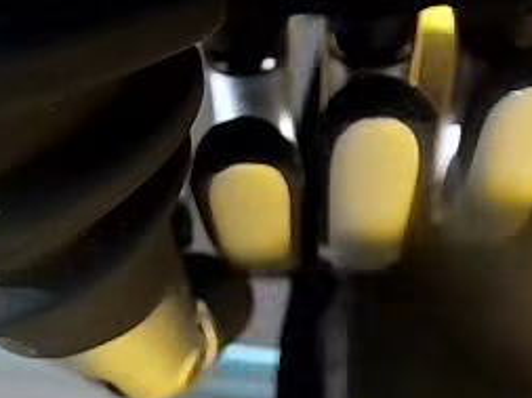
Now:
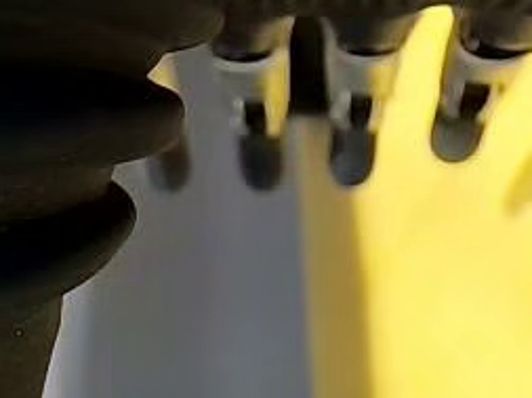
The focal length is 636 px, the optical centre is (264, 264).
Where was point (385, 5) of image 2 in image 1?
on the gripper
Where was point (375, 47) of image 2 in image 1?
on the gripper
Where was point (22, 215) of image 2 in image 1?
on the gripper
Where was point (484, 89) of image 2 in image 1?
on the gripper
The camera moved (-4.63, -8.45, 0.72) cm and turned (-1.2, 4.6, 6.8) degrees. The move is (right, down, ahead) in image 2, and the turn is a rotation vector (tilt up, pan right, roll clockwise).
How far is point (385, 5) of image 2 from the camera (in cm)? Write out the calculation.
In image 1: it moves with the camera, so can't triangulate
Depth by eye ~ 10.5 cm
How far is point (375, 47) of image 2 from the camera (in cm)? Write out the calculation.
In image 1: it moves with the camera, so can't triangulate
Depth by eye ~ 14.4 cm
